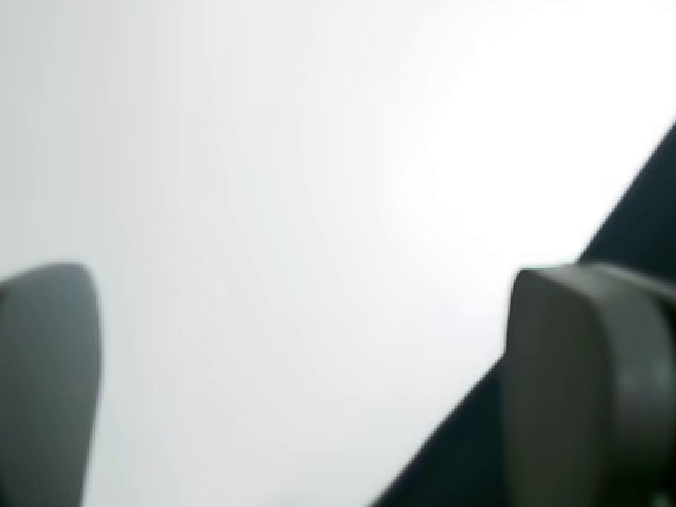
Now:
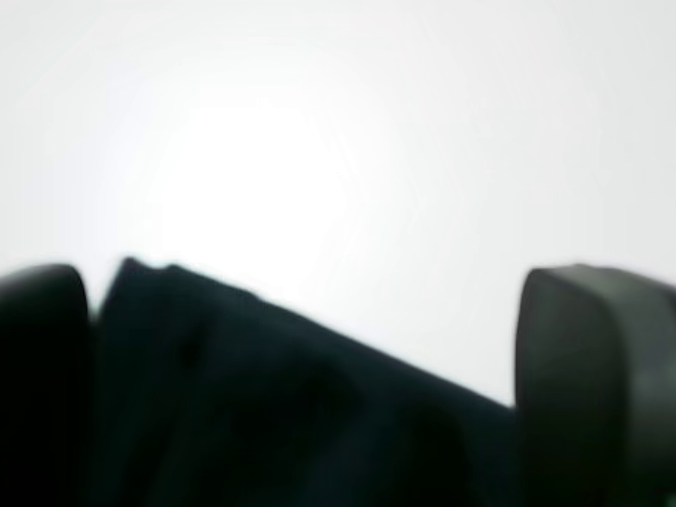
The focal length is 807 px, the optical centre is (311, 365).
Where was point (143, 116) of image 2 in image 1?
out of view
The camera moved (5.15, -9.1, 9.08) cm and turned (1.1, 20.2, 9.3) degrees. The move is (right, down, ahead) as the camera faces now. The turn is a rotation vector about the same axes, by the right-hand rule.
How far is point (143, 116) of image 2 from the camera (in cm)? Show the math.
In image 1: out of view, so can't triangulate
Depth ≈ 15.7 cm
